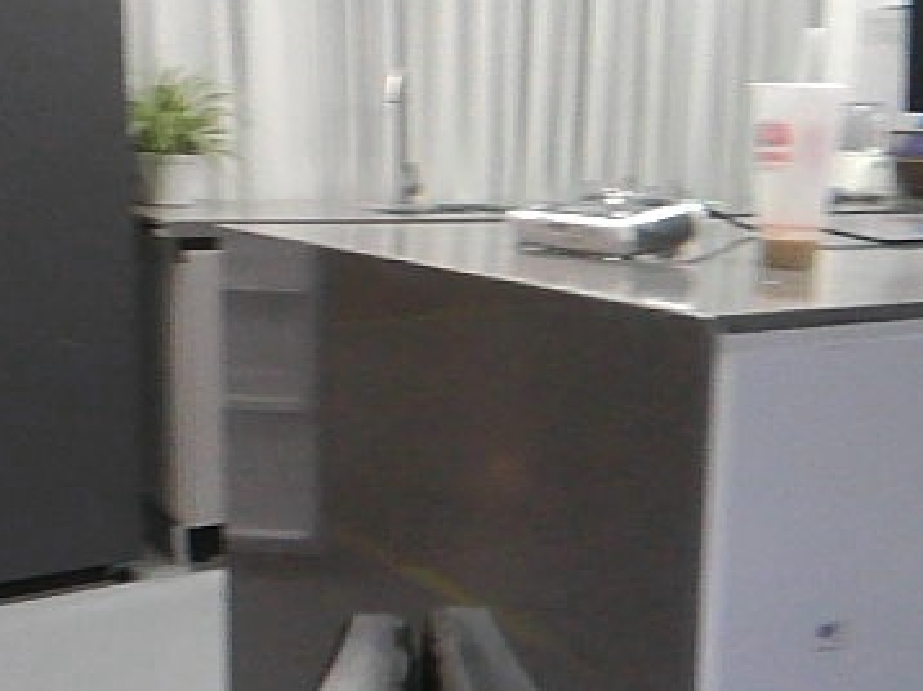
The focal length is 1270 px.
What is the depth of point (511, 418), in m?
1.09
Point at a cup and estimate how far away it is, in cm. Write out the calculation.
Position in the image: (795, 112)
Edges: (754, 174), (831, 174)
Apparent size = 831 − 754 = 77 px
Actual size ≈ 7.2 cm
Distance = focal length × actual size ÷ apparent size = 1270 × 7.2 ÷ 77 = 118.8 cm
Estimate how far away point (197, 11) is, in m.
3.48
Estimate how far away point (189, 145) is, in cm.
322.6
